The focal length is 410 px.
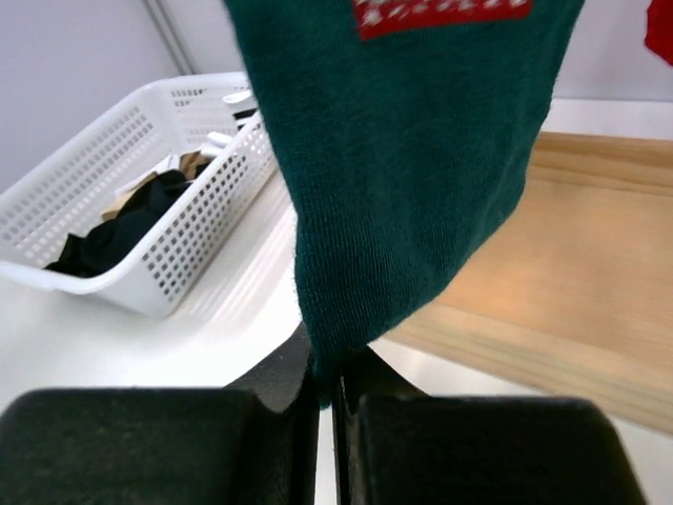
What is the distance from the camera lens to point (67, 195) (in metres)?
0.507

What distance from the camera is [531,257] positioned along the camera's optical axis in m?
0.355

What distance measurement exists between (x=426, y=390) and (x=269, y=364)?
0.237m

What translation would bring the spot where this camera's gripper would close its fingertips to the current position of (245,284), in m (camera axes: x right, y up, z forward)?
(-0.089, -0.009, 0.274)

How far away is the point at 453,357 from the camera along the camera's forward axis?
308 mm

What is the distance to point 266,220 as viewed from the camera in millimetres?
486

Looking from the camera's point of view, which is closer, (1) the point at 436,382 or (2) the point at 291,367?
(2) the point at 291,367

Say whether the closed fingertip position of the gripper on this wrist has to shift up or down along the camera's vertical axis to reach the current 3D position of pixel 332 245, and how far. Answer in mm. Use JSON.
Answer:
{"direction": "up", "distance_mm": 22}

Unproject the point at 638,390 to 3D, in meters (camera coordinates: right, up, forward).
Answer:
(0.172, -0.077, 0.232)

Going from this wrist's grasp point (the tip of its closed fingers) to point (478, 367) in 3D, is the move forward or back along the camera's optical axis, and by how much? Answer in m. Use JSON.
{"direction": "forward", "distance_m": 0.152}

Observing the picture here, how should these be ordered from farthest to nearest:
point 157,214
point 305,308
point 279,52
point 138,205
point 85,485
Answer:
1. point 138,205
2. point 157,214
3. point 305,308
4. point 279,52
5. point 85,485

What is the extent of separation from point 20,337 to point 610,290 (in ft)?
1.912

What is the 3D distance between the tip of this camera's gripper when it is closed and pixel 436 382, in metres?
0.190

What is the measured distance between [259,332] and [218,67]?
2.083 ft

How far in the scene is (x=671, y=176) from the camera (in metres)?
0.351

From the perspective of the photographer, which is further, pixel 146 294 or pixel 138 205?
pixel 138 205

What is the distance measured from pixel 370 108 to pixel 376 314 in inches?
1.77

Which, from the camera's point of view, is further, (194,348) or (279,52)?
(194,348)

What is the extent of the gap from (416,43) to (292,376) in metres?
0.074

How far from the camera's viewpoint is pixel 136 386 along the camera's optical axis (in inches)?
14.52

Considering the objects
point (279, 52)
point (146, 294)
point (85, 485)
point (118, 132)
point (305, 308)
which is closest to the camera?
point (85, 485)

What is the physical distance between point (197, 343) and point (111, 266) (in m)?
0.147

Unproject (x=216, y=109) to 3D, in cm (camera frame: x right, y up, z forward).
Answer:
(-16.6, 20.2, 56.7)

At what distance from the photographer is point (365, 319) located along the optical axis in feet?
0.306

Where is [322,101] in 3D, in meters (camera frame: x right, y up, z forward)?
(-0.002, 0.026, 0.070)

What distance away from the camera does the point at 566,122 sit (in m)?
0.475

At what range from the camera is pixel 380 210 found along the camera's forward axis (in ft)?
0.289
